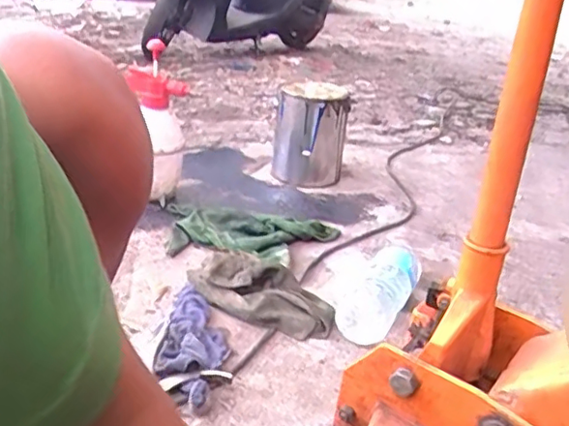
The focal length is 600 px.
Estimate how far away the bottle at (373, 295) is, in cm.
93.4
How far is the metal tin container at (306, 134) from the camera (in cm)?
135.3
